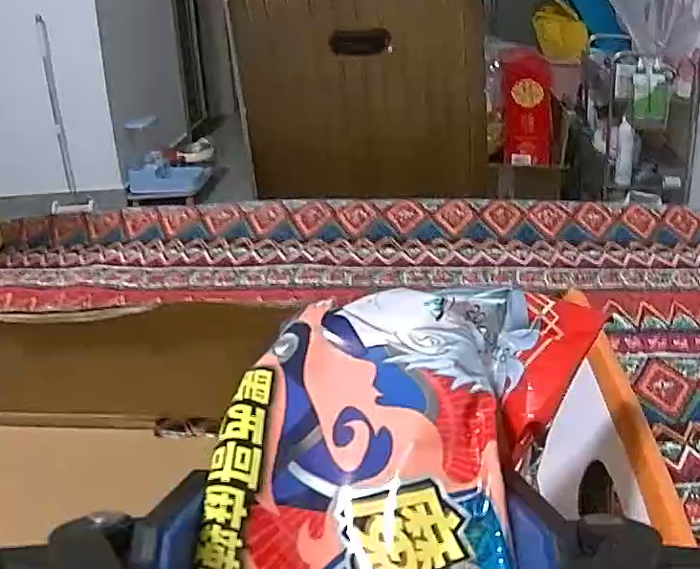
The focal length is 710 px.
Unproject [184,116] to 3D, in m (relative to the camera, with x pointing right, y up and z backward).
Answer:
(-0.832, 0.849, -3.450)

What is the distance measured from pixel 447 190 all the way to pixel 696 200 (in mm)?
1074

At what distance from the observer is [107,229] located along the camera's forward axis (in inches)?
22.37

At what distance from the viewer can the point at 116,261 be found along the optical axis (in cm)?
51.8

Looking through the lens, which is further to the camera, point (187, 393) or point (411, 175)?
point (411, 175)

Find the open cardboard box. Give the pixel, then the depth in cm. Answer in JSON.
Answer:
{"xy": [87, 470], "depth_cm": 30.4}

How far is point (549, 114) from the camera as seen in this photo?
5.825 feet

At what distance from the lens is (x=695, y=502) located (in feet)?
0.863

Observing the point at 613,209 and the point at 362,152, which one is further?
the point at 362,152

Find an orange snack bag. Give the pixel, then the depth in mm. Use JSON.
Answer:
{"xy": [392, 489], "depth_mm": 118}

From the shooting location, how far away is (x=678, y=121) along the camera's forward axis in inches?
70.77

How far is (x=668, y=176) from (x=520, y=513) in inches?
78.75

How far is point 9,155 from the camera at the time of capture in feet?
9.076

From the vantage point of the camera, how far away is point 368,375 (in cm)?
13.8

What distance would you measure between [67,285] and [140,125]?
260.4 cm

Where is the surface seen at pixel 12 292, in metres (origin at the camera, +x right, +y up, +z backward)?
(-0.246, -0.004, -0.480)

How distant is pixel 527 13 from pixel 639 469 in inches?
111.49

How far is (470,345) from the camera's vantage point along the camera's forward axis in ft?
0.468

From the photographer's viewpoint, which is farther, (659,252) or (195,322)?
(659,252)
